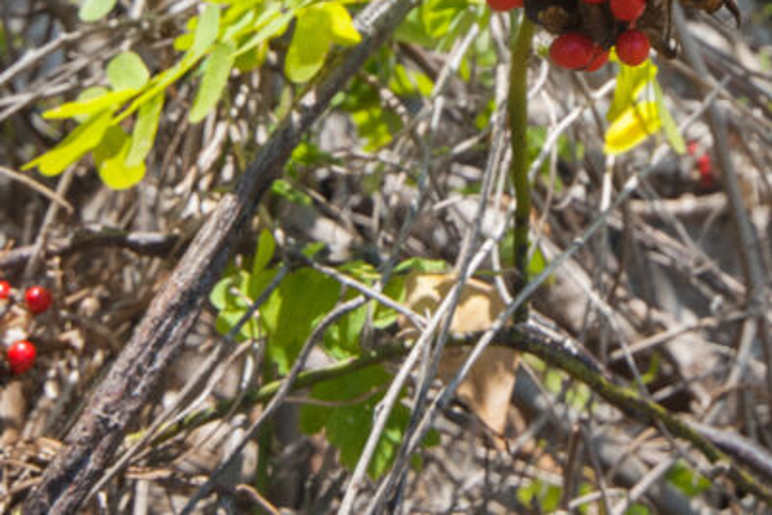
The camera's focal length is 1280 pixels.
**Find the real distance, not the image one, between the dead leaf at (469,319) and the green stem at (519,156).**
~0.029 m

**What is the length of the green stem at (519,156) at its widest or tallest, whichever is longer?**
~0.043 m

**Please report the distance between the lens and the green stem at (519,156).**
~0.181 m

